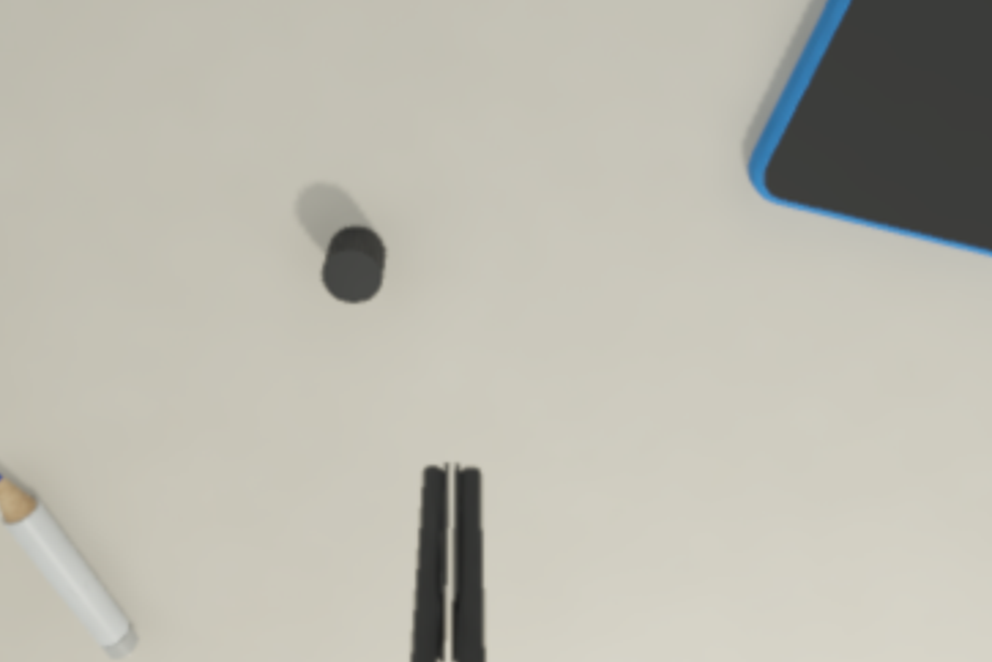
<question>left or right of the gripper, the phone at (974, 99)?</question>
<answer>right</answer>
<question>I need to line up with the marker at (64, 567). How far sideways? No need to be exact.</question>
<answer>15 cm to the left</answer>
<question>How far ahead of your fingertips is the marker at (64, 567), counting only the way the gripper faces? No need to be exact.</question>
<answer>9 cm</answer>
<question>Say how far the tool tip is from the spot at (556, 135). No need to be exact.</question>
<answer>12 cm</answer>
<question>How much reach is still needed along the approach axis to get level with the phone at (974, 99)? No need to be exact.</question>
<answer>11 cm</answer>
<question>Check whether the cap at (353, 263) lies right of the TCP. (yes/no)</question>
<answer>no</answer>
